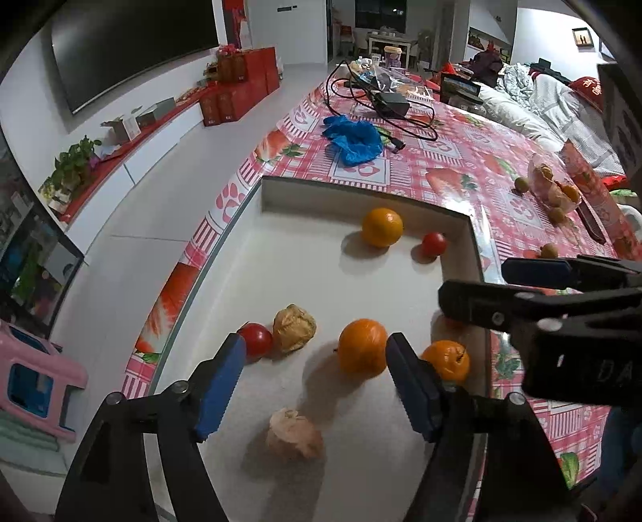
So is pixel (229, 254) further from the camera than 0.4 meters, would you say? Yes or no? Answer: no
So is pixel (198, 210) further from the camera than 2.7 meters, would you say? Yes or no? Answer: no
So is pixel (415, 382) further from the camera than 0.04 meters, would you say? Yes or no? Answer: yes
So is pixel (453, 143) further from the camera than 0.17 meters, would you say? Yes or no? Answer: yes
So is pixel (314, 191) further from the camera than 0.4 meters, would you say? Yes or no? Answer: no
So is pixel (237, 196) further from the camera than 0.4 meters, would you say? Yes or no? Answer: no
